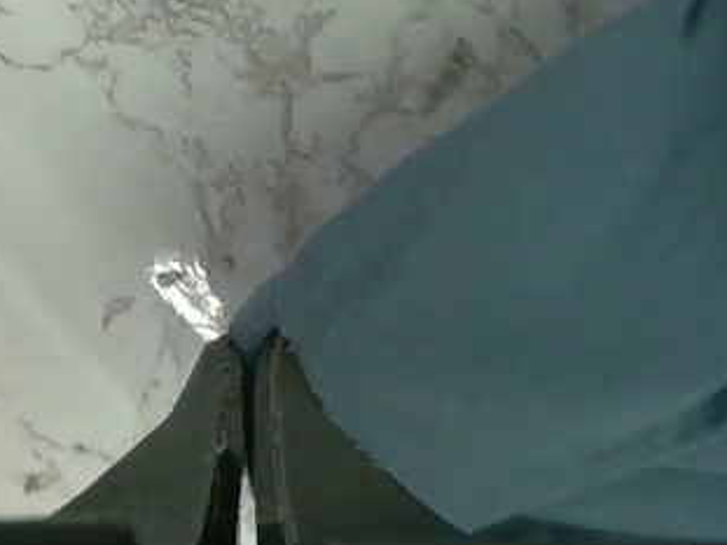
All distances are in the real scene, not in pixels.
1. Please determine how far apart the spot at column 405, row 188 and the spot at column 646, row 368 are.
9.0 cm
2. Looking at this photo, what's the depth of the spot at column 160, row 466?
9.1 cm
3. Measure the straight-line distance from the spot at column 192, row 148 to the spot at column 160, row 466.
20.1 cm
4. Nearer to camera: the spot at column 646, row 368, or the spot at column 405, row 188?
the spot at column 405, row 188
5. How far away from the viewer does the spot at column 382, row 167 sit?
28.7 cm
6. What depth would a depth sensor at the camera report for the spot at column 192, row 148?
28.0 cm
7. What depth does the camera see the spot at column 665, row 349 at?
25.4 cm
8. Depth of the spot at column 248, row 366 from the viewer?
13.1 cm
